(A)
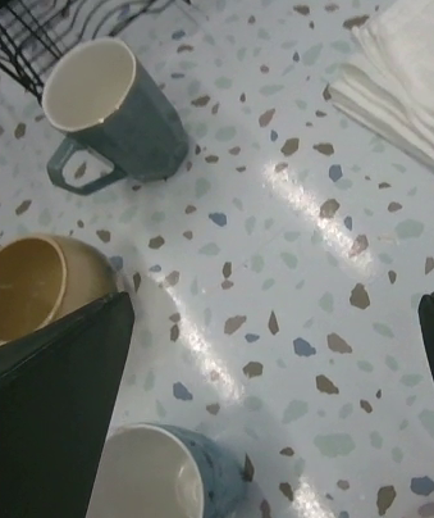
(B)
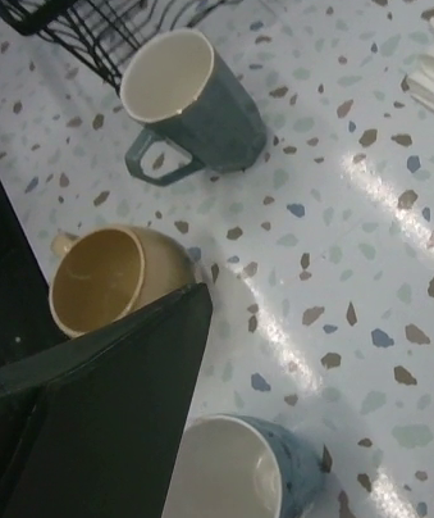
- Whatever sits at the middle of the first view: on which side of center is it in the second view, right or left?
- Right
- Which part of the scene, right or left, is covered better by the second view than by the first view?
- Left
